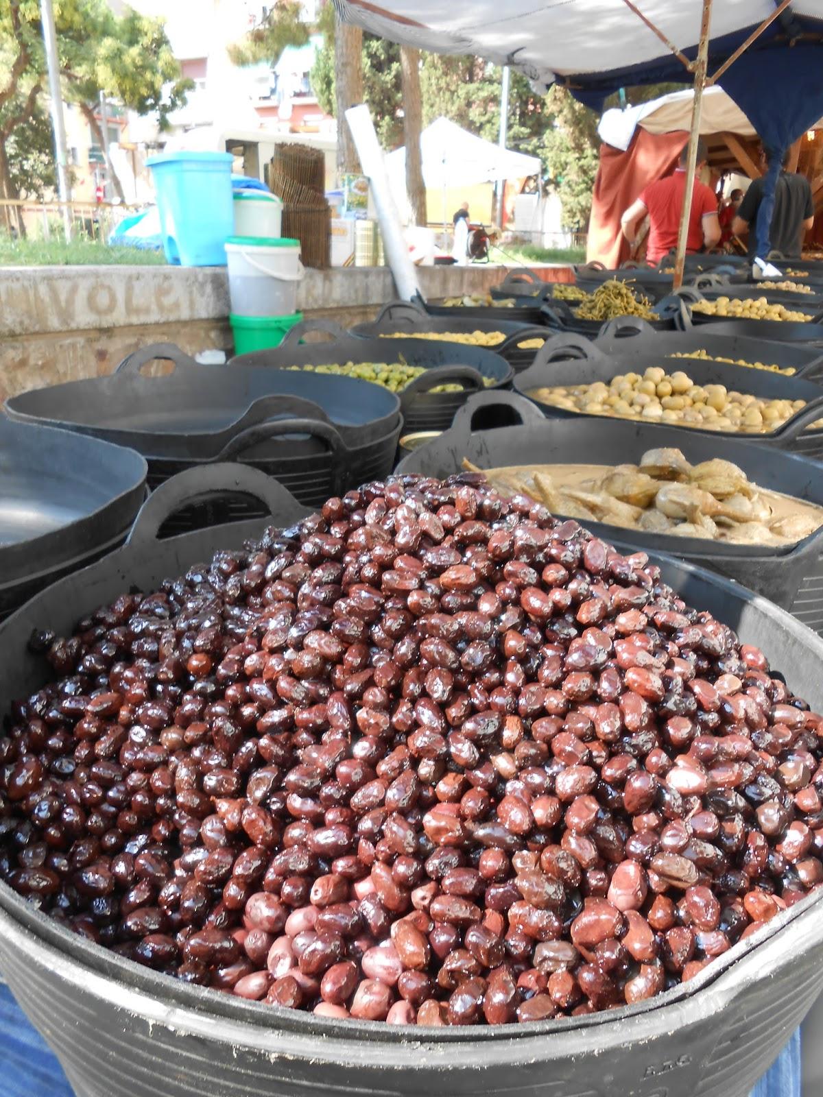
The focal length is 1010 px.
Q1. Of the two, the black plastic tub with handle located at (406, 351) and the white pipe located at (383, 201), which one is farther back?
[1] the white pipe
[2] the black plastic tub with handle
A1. [1]

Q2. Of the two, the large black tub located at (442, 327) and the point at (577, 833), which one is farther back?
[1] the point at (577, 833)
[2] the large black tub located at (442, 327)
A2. [2]

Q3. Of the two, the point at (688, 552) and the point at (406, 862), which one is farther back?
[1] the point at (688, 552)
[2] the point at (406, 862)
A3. [1]

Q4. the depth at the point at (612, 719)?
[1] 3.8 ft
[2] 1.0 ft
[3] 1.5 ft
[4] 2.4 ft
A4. [1]

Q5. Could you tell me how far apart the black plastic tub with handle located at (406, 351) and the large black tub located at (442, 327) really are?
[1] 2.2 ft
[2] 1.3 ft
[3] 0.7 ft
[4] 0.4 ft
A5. [2]

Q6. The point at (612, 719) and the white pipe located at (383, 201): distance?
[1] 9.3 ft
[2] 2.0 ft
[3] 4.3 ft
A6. [1]

